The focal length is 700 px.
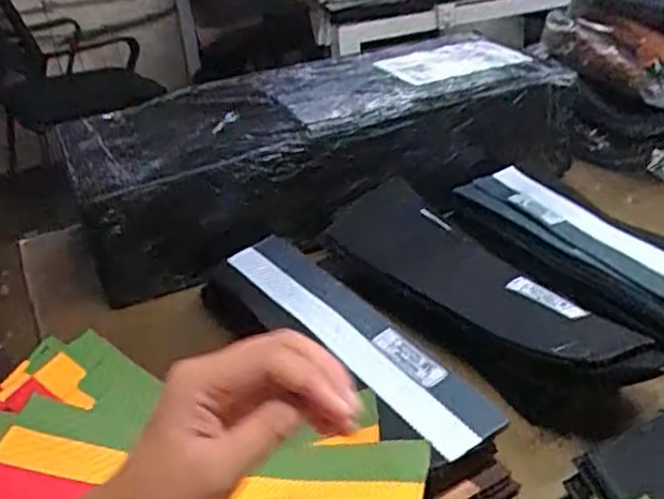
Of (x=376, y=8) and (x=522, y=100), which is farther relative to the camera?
(x=376, y=8)

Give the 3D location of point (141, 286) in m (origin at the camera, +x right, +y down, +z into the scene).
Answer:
(-0.176, 0.034, 0.656)

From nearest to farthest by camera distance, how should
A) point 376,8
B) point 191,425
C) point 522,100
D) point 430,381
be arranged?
point 191,425 → point 430,381 → point 522,100 → point 376,8

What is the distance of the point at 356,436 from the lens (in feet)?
1.400

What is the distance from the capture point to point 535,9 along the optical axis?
1730 millimetres

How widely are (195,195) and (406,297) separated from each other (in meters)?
0.213

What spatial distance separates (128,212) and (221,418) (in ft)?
1.203

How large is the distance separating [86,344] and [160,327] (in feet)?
0.376

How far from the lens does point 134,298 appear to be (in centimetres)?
65.8

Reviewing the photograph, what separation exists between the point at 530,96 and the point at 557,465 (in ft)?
1.314

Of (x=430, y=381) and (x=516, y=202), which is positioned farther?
(x=516, y=202)

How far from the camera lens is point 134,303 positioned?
658 mm

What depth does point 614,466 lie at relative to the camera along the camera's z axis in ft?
1.308

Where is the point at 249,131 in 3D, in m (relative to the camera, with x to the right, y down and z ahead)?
(-0.078, -0.112, 0.667)

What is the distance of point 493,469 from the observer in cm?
43.2

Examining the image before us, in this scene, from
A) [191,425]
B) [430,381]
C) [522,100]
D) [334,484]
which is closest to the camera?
[191,425]

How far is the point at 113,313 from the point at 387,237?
0.266 metres

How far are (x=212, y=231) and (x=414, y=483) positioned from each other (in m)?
0.336

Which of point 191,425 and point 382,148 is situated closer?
point 191,425

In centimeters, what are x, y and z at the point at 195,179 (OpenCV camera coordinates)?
(-12.2, -6.2, 63.0)

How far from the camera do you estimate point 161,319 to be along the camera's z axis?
67.1cm

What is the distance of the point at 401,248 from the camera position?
0.664 m

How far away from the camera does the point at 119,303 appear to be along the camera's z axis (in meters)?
0.661
